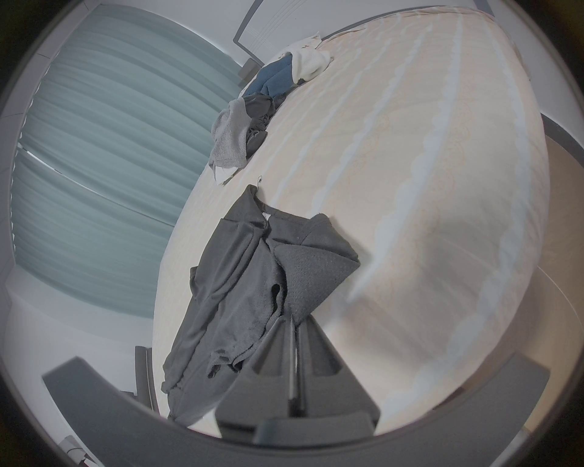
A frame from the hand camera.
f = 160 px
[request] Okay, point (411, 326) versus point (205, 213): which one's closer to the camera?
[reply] It looks like point (411, 326) is nearer.
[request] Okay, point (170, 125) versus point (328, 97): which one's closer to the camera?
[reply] It looks like point (328, 97) is nearer.
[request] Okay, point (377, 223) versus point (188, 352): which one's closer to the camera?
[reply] It looks like point (377, 223) is nearer.
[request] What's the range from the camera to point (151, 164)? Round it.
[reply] It's 42 inches away.
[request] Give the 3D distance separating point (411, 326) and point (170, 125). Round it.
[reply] That's roughly 70 inches.
